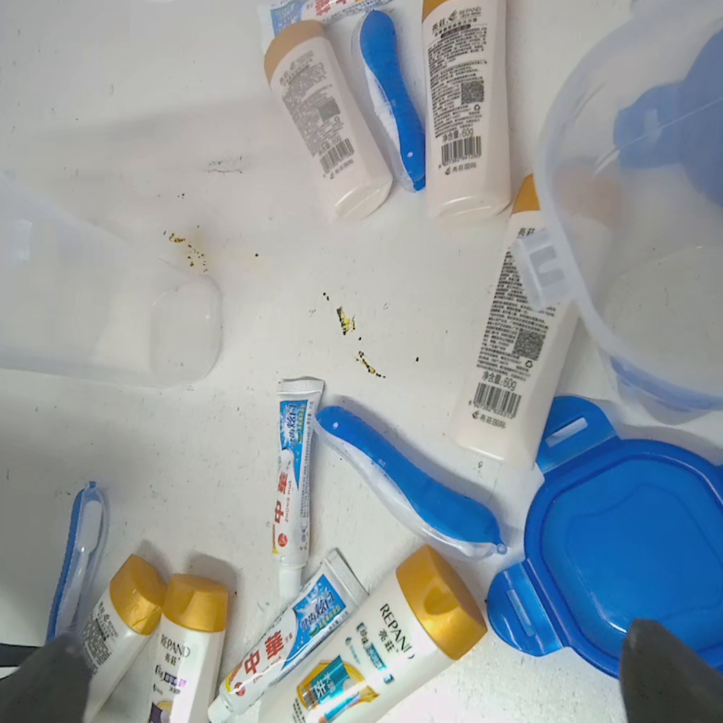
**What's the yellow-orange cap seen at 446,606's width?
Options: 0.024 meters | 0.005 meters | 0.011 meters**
0.024 meters

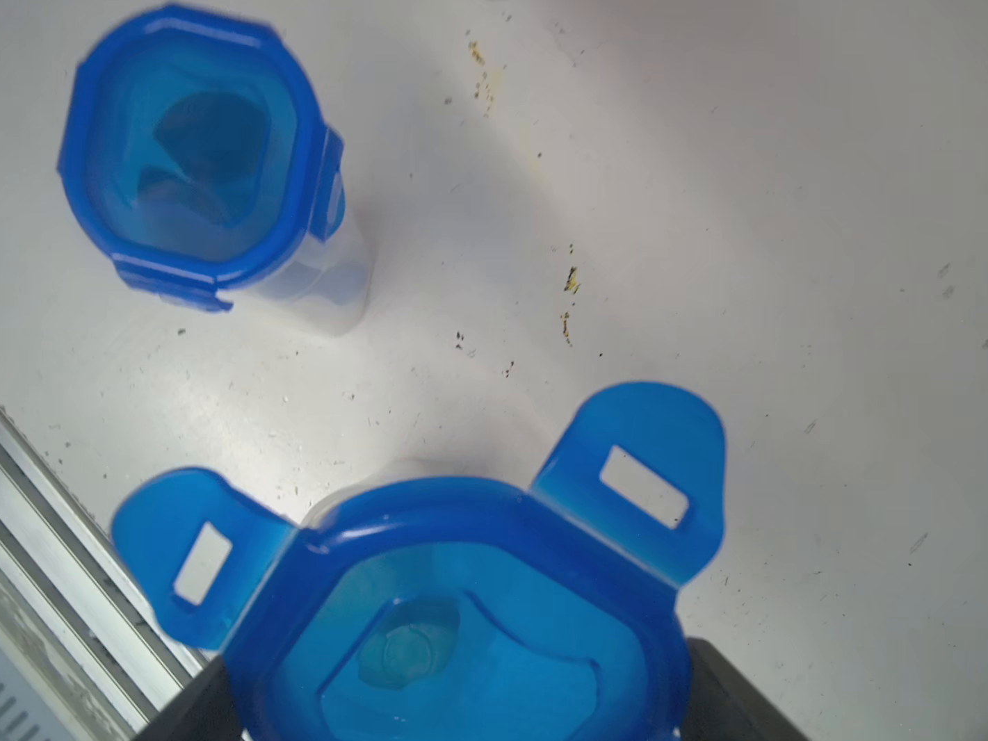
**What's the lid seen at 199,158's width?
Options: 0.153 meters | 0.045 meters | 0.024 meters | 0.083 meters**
0.083 meters

